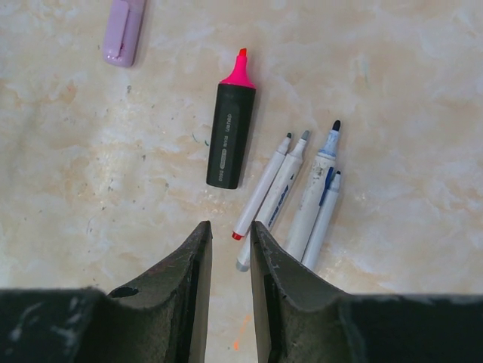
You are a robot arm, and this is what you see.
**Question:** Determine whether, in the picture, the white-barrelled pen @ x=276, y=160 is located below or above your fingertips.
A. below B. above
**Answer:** B

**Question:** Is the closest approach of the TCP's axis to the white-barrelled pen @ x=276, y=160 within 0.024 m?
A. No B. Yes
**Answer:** A

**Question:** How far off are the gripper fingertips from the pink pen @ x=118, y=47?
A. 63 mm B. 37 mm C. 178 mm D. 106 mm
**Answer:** C

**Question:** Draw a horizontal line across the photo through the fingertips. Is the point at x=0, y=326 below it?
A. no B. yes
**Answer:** B

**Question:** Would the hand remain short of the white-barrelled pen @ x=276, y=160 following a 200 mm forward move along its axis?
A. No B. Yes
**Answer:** A

